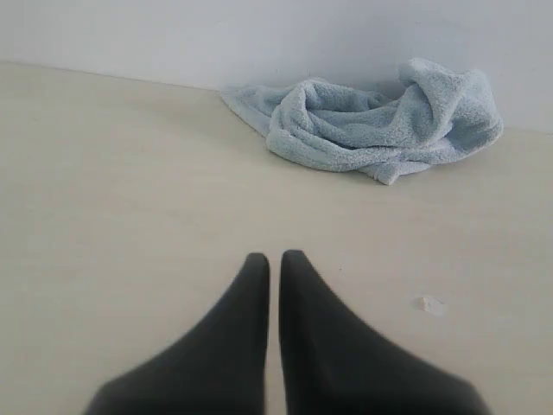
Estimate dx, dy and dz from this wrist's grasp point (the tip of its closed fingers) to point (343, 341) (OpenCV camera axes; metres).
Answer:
(0.010, -0.006, -0.048)

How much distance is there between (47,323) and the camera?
0.953 ft

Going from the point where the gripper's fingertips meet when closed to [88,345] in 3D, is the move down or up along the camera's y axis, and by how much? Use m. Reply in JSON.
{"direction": "down", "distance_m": 0.071}

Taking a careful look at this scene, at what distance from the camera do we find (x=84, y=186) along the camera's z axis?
41.6 cm

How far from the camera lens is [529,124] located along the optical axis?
73.8 cm

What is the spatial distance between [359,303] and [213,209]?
0.529 ft

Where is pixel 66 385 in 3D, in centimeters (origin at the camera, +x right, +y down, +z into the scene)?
(-12.6, 11.9, 25.9)

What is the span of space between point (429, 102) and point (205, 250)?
324mm

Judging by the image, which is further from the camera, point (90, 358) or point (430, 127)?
point (430, 127)

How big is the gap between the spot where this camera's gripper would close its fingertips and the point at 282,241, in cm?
26.5

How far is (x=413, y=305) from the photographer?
0.35m

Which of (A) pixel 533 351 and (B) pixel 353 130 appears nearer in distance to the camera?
(A) pixel 533 351

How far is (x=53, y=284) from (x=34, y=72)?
1.375 ft

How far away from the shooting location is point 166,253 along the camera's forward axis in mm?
356

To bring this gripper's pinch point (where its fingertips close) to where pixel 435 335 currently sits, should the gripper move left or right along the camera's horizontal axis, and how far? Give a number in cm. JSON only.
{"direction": "right", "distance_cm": 12.1}

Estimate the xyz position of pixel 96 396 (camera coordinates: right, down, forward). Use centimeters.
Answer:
(-10.7, 12.4, 25.7)

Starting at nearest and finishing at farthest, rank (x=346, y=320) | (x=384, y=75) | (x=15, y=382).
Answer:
1. (x=346, y=320)
2. (x=15, y=382)
3. (x=384, y=75)

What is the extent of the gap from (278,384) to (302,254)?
0.390 ft

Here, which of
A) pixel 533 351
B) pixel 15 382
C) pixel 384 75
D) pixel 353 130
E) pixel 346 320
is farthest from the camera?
pixel 384 75

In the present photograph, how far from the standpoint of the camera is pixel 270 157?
510 mm

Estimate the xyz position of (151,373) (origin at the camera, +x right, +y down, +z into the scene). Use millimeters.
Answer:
(-18, 27, 61)

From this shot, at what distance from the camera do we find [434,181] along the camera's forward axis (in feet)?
1.73

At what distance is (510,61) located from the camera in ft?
2.21

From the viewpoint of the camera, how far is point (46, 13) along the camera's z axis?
23.60 inches

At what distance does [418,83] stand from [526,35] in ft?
0.88

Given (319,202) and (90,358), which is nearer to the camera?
(90,358)

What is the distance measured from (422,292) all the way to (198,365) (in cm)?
33.6
